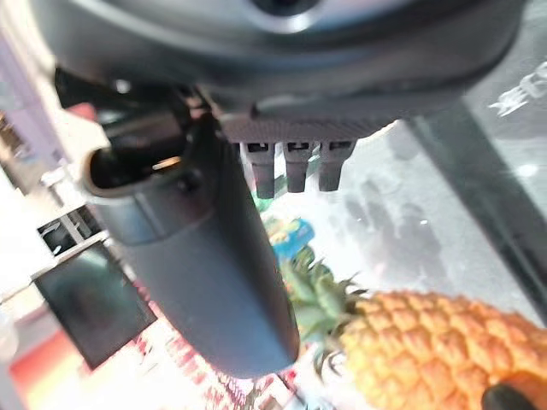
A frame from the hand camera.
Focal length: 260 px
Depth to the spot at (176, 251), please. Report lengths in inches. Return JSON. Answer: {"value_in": 2.4}
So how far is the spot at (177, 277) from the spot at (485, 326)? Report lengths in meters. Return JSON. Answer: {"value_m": 0.174}
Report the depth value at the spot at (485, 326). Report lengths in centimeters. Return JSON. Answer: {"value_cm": 14.4}
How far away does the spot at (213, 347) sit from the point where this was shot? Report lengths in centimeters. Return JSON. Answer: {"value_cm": 8.0}
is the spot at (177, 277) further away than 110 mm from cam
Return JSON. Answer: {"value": false}
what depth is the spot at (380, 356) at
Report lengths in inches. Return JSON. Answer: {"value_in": 6.6}
